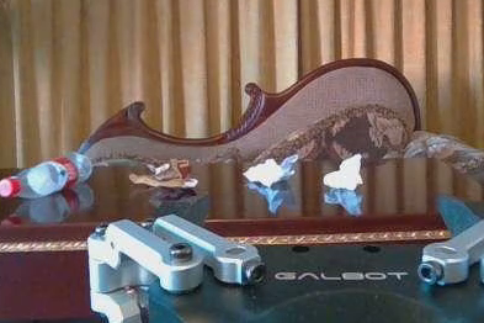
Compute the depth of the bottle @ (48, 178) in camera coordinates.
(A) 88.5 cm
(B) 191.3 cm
A
